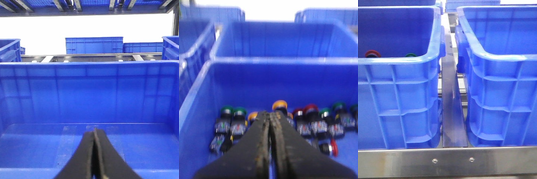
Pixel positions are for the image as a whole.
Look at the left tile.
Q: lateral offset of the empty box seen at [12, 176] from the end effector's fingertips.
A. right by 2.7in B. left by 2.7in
B. left by 2.7in
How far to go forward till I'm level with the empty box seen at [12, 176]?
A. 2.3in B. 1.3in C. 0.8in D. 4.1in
B. 1.3in
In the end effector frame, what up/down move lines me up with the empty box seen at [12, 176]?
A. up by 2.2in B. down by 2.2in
B. down by 2.2in
